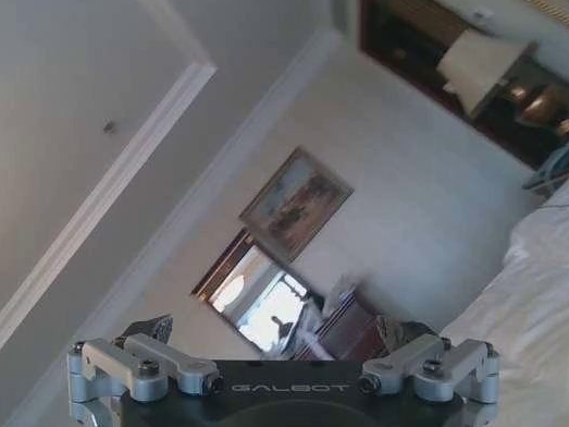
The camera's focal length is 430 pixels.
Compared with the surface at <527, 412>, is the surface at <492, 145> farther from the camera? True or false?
true
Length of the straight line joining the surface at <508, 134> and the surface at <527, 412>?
9.8ft
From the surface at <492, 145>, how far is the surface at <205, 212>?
7.9ft
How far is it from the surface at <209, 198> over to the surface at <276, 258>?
2.7ft
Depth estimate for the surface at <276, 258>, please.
11.8ft
